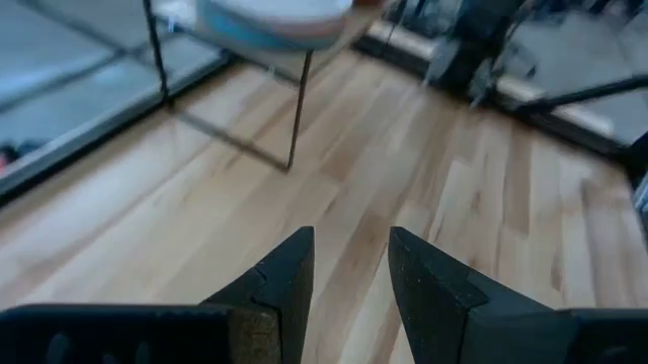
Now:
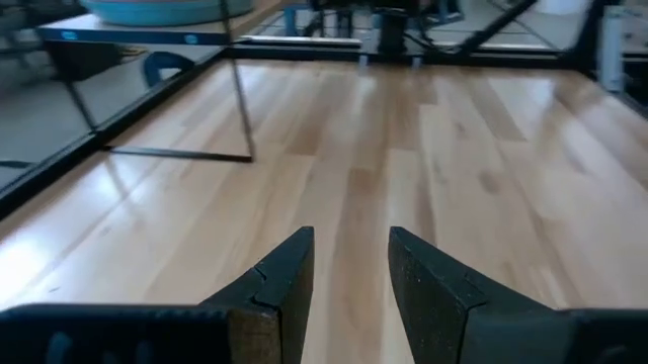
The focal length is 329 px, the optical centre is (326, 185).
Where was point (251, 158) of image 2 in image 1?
[289, 166]
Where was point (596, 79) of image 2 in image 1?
[635, 188]
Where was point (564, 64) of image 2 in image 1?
[614, 156]
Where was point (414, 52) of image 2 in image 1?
[475, 94]
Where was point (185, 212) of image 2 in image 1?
[222, 205]
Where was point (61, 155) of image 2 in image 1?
[136, 109]
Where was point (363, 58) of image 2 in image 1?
[427, 78]
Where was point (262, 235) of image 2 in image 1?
hidden
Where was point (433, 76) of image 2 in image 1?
[483, 125]
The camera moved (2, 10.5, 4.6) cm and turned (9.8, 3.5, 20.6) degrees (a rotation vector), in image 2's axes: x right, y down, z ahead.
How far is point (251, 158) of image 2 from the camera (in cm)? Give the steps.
In image 1: (289, 166)
Lens distortion: small
Corrected for the turn = (289, 166) rotated by (-9.8, -3.5, -20.6) degrees = (274, 240)
Shift in y = 240 - 158 = 82 px
Pixels from centre = 240 - 185 = 55 px
Depth = (focal length * move down - pixels from centre * move ahead) / shift = (329 * 10.5 - 55 * 4.6) / 82 = (3454.5 - 253) / 82 = 3201.5 / 82 = 39.0 cm
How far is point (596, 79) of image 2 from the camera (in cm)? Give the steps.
In image 1: (635, 188)
Lens distortion: small
Corrected for the turn = (635, 188) rotated by (-9.8, -3.5, -20.6) degrees = (589, 142)
Shift in y = 142 - 79 = 63 px
Pixels from centre = 142 - 185 = -43 px
Depth = (focal length * move down - pixels from centre * move ahead) / shift = (329 * 10.5 - (-43) * 4.6) / 63 = (3454.5 - (-197.8)) / 63 = 3652.3 / 63 = 58.0 cm
